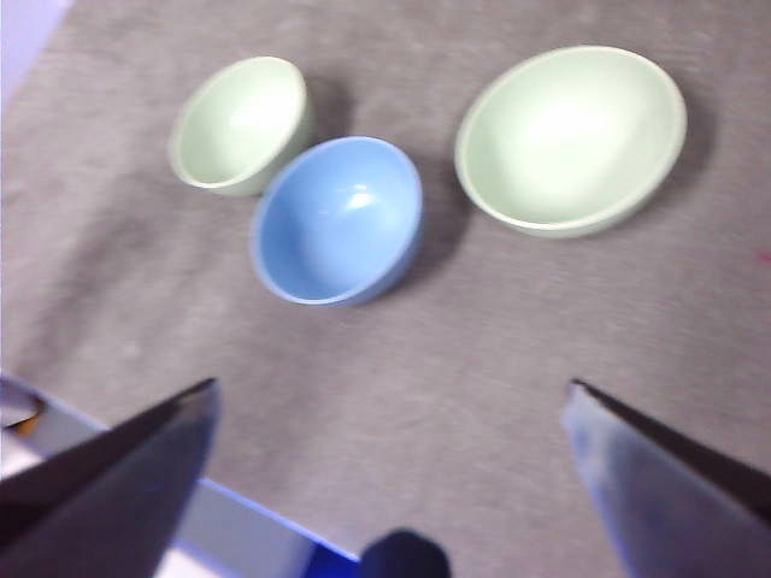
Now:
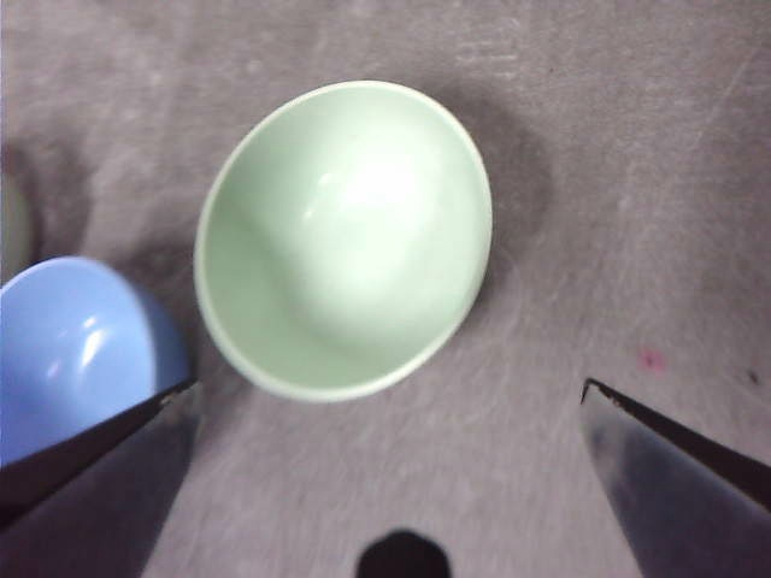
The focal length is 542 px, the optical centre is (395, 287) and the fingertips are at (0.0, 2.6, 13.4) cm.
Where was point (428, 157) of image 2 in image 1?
[633, 104]
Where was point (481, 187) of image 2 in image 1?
[675, 123]
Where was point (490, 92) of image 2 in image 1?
[679, 78]
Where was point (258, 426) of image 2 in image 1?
[459, 276]
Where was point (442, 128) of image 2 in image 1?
[655, 80]
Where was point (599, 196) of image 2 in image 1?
[749, 152]
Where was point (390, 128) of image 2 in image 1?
[610, 82]
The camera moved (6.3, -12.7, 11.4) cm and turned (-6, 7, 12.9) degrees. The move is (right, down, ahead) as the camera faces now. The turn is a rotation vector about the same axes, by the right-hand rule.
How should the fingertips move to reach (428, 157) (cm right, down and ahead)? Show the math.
Match in image 1: (633, 104)
Lens distortion: small
Corrected for the turn = (633, 104) rotated by (6, -7, -12.9) degrees = (515, 5)
Parallax in y = 5 - 157 = -152 px
Pixels from centre = 5 - 287 = -282 px
Depth = (focal length * move down - pixels from centre * move ahead) / parallax = (542 * (-12.7) - (-282) * 11.4) / (-152) = (-6883.4 - (-3214.8)) / (-152) = -3668.6 / (-152) = 24.1 cm
Right of the camera = (x - centre x) * depth / focal length = (428 - 395) * 24.1 / 542 = 1.5 cm
Down from the camera = (y - centre y) * depth / focal length = (157 - 287) * 24.1 / 542 = -5.8 cm
From the fingertips = (right, down, depth) - fingertips = (1.5, -5.8, 24.1) - (0.0, 2.6, 13.4) = (1.5, -8.4, 10.7) cm
If I closed now, would that point be between the fingertips? no
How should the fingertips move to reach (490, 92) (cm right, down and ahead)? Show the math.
Match in image 1: (679, 78)
Lens distortion: small
Corrected for the turn = (679, 78) rotated by (6, -7, -12.9) degrees = (553, -29)
Parallax in y = -29 - 92 = -121 px
Pixels from centre = -29 - 287 = -316 px
Depth = (focal length * move down - pixels from centre * move ahead) / parallax = (542 * (-12.7) - (-316) * 11.4) / (-121) = (-6883.4 - (-3602.4)) / (-121) = -3281 / (-121) = 27.1 cm
Right of the camera = (x - centre x) * depth / focal length = (490 - 395) * 27.1 / 542 = 4.8 cm
Down from the camera = (y - centre y) * depth / focal length = (92 - 287) * 27.1 / 542 = -9.8 cm
From the fingertips = (right, down, depth) - fingertips = (4.8, -9.8, 27.1) - (0.0, 2.6, 13.4) = (4.8, -12.4, 13.7) cm
If I closed now, would that point be between the fingertips? no
